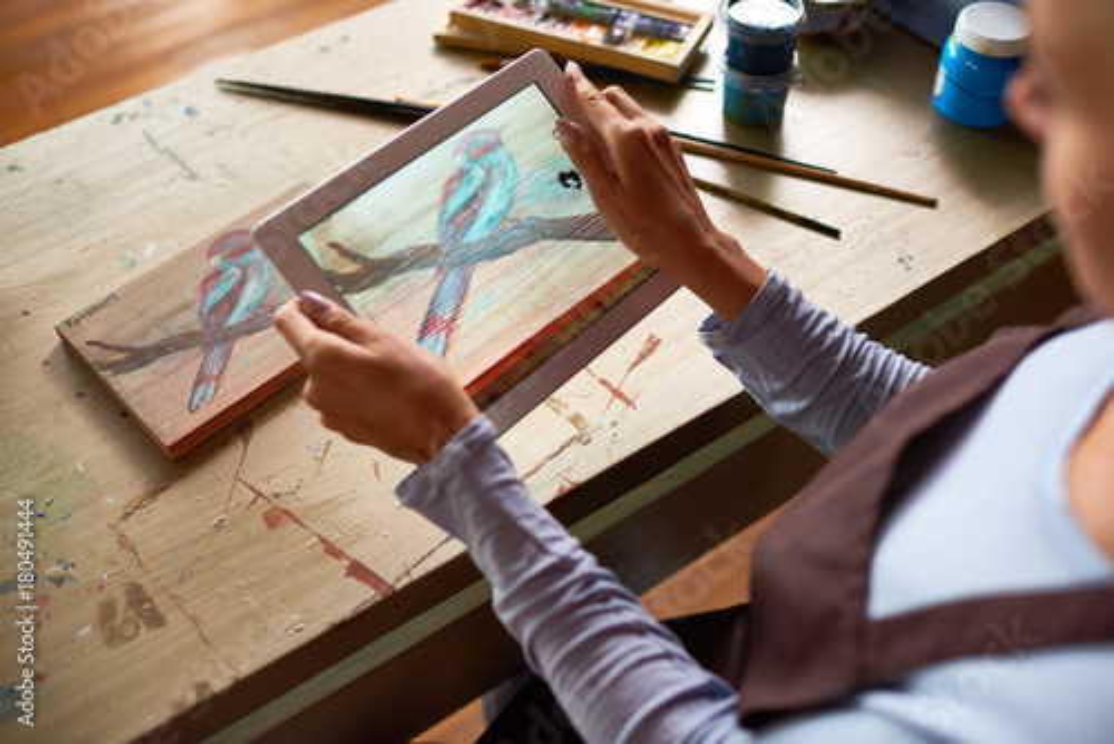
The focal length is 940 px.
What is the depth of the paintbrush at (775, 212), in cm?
103.8
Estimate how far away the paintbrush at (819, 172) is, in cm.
107.6
